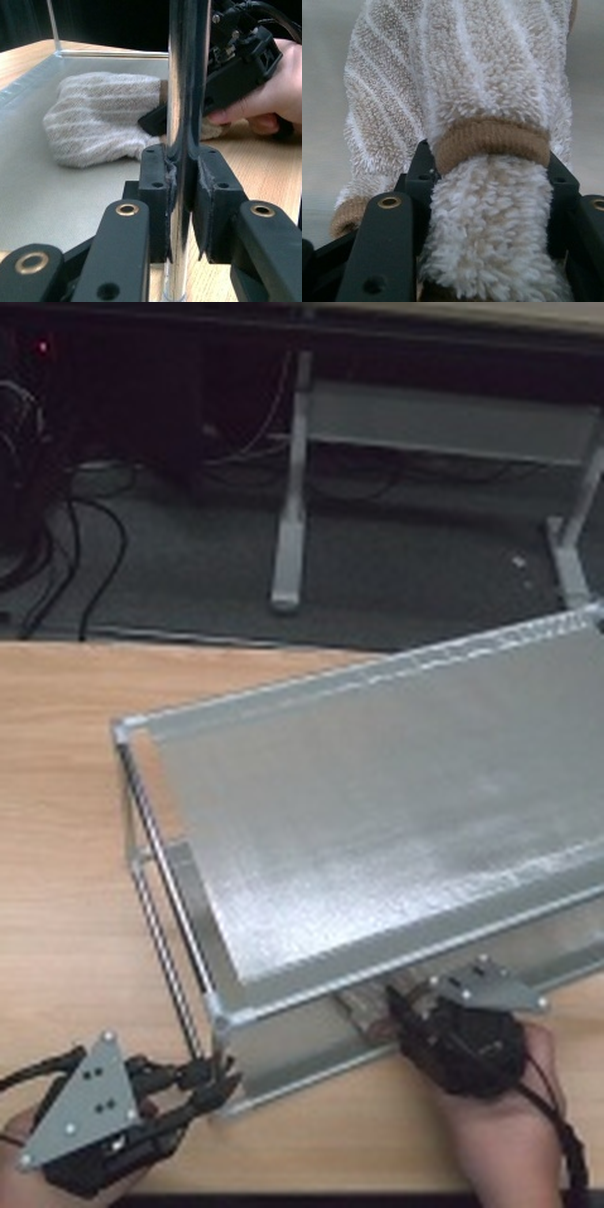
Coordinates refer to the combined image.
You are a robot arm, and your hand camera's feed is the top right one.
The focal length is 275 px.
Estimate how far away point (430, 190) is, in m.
0.077
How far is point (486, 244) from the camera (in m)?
0.064
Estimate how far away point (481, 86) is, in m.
0.081
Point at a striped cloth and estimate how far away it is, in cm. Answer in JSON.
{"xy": [468, 76], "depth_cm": 8.4}
